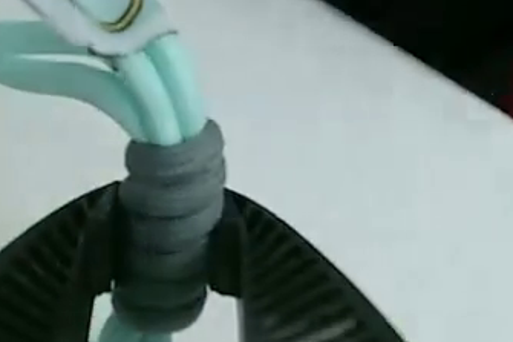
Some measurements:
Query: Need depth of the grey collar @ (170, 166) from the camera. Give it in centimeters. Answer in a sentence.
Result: In camera coordinates, the grey collar @ (170, 166) has a depth of 12 cm.
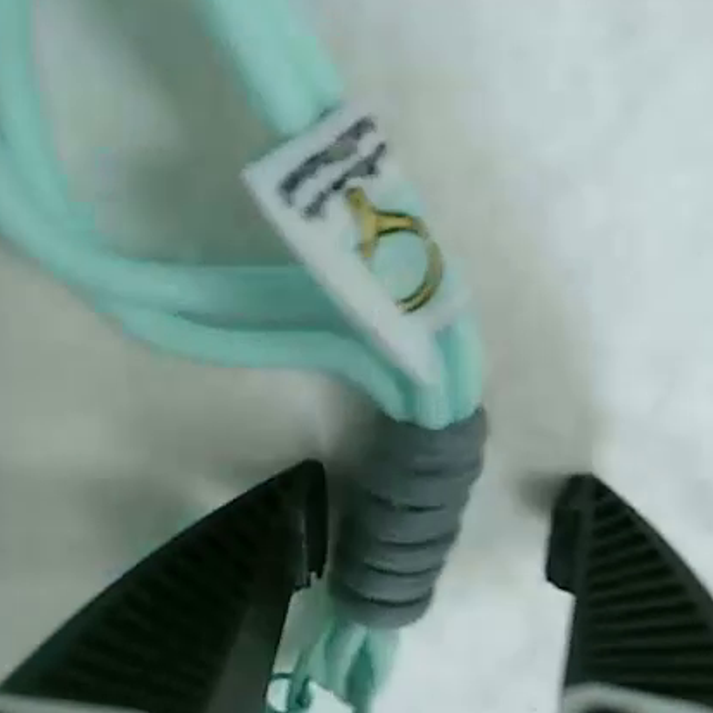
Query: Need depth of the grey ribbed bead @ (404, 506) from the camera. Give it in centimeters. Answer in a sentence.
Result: In camera coordinates, the grey ribbed bead @ (404, 506) has a depth of 13 cm.
